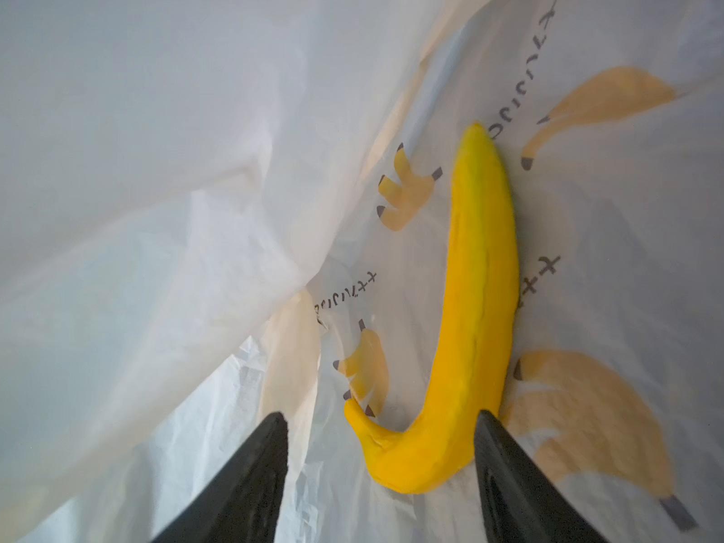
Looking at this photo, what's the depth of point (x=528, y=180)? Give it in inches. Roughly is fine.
roughly 5 inches

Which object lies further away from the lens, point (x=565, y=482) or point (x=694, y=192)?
point (x=565, y=482)

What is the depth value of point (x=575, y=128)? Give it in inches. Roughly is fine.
roughly 5 inches

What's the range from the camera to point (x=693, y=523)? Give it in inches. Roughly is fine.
roughly 3 inches

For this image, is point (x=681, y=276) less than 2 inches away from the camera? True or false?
false

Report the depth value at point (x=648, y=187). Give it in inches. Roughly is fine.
roughly 4 inches

